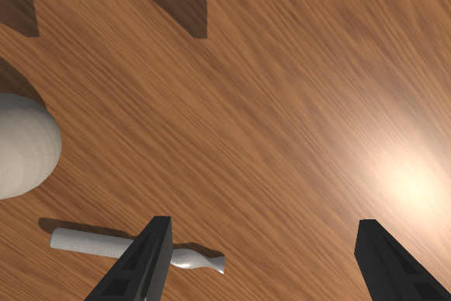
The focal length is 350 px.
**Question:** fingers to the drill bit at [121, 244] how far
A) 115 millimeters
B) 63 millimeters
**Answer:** A

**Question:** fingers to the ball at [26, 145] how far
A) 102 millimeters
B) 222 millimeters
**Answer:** A

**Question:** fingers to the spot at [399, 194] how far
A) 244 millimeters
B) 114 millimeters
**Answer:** B

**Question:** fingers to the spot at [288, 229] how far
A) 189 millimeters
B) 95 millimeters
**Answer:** B

